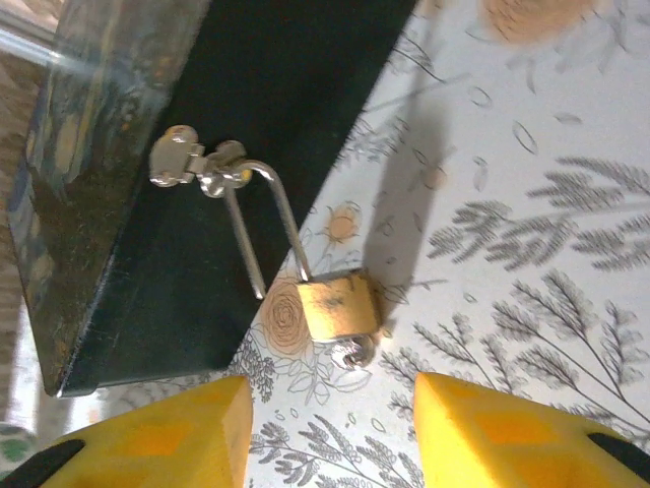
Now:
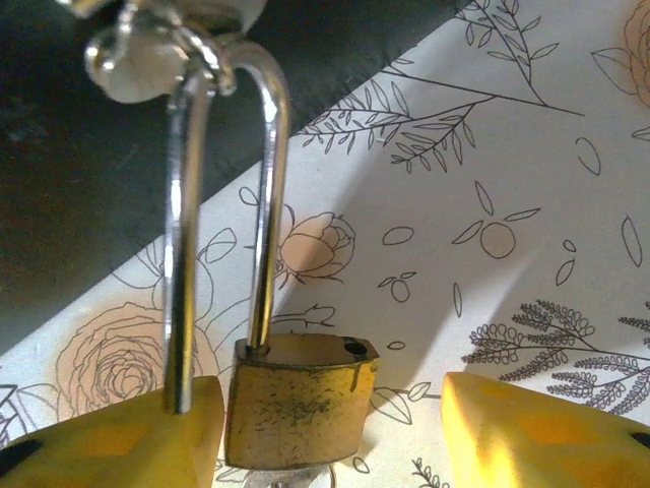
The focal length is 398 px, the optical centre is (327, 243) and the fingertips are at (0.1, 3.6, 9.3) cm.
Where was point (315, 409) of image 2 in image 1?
[336, 302]
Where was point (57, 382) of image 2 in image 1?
[262, 322]
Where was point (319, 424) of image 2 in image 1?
[342, 311]
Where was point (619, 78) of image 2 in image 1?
[488, 35]
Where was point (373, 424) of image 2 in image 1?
[391, 309]
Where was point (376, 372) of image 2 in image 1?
[365, 278]
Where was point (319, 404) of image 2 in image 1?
[336, 299]
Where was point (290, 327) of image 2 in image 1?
[339, 267]
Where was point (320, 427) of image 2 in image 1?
[343, 312]
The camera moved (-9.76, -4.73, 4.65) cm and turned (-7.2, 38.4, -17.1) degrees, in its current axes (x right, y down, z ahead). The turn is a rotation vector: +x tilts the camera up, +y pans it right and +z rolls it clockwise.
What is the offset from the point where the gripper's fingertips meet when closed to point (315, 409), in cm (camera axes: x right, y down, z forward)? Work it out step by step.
Same point in image 1: (336, 302)
Lens distortion: small
Corrected for the turn = (336, 302) rotated by (7.2, -38.4, 17.1) degrees = (16, 211)
Disparity in x = 16 - 315 = -299 px
Pixels from centre = 16 - 327 = -311 px
Depth = (focal length × move right - pixels from centre × move ahead) / disparity = (398 × (-9.76) - (-311) × 4.65) / (-299) = (-3884.48 - (-1446.15)) / (-299) = -2438.33 / (-299) = 8.2 cm
Right of the camera = (x - centre x) × depth / focal length = (315 - 327) × 8.2 / 398 = -0.2 cm
Down from the camera = (y - centre y) × depth / focal length = (409 - 243) × 8.2 / 398 = 3.4 cm
Offset = (right, down, depth) - fingertips = (-0.2, 3.4, 8.2) - (0.1, 3.6, 9.3) = (-0.3, -0.2, -1.1) cm
Would the fingertips close on that exact spot? yes
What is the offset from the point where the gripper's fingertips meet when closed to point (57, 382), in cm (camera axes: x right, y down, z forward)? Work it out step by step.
Same point in image 1: (262, 322)
Lens distortion: small
Corrected for the turn = (262, 322) rotated by (7.2, -38.4, 17.1) degrees = (-127, 208)
Disparity in x = -127 - 57 = -184 px
Pixels from centre = -127 - 327 = -454 px
Depth = (focal length × move right - pixels from centre × move ahead) / disparity = (398 × (-9.76) - (-454) × 4.65) / (-184) = (-3884.48 - (-2111.1)) / (-184) = -1773.38 / (-184) = 9.6 cm
Right of the camera = (x - centre x) × depth / focal length = (57 - 327) × 9.6 / 398 = -6.5 cm
Down from the camera = (y - centre y) × depth / focal length = (382 - 243) × 9.6 / 398 = 3.4 cm
Offset = (right, down, depth) - fingertips = (-6.5, 3.4, 9.6) - (0.1, 3.6, 9.3) = (-6.6, -0.2, 0.3) cm
Would the fingertips close on that exact spot? no
